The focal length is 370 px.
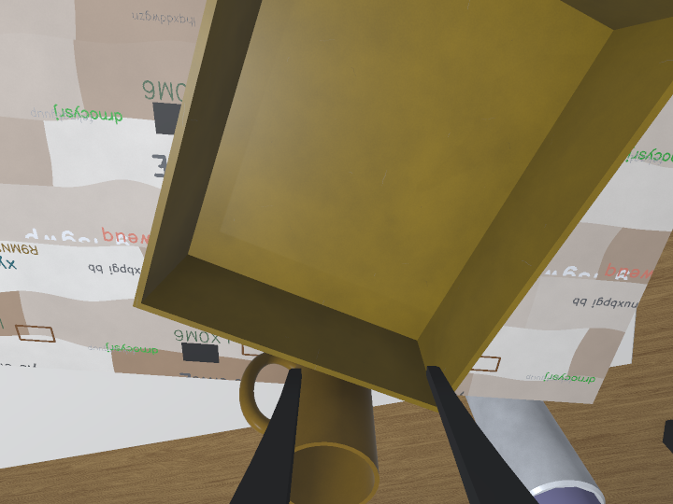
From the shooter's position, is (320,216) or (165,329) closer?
(320,216)

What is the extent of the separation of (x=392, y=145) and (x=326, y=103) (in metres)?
0.05

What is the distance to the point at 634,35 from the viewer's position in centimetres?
20.3

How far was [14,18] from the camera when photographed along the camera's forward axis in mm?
228

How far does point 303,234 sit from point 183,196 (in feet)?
0.30

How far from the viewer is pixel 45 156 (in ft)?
0.86

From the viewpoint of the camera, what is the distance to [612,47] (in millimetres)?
217

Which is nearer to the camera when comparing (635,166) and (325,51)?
(325,51)

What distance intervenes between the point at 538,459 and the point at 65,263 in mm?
480

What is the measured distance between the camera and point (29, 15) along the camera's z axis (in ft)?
0.75

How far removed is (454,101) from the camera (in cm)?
24.0

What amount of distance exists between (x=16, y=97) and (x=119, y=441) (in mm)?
323

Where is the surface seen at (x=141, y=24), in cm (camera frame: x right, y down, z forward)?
(-12.0, -14.0, 22.8)

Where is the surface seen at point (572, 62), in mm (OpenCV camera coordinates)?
(146, -118, 230)

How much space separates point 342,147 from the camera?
0.25 m

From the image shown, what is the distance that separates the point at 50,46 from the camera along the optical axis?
0.23 meters

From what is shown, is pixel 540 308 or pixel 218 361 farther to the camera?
pixel 218 361
